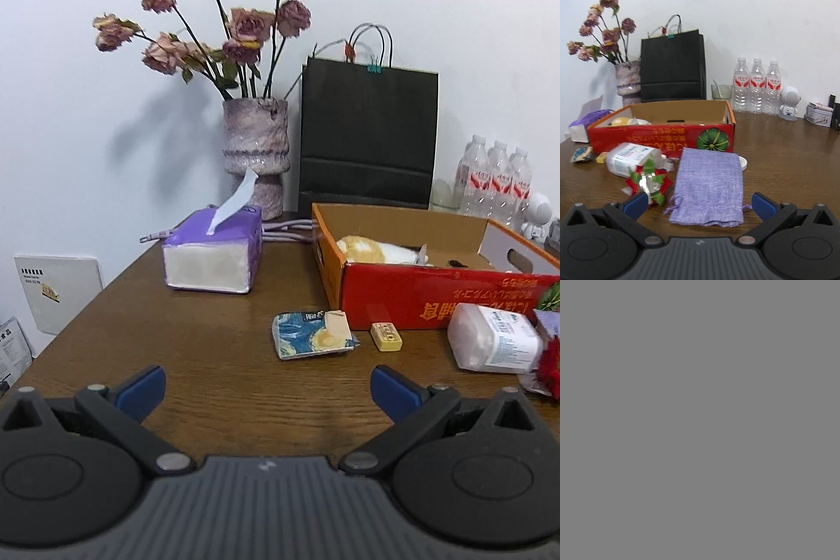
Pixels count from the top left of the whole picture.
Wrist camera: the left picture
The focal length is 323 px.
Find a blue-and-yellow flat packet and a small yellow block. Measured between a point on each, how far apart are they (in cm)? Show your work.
Blue-and-yellow flat packet: pixel (313, 334), depth ≈ 27.7 cm
Small yellow block: pixel (386, 337), depth ≈ 28.2 cm
Gap in the image plane ≈ 7.1 cm
Depth gap = 28.2 − 27.7 = 0.5 cm
Distance = √(gap in the image plane² + depth gap²) = √(7.1² + 0.5²) = 7.1 cm
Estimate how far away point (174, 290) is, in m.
0.384
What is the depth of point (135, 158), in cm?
71.3
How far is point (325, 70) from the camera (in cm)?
48.3
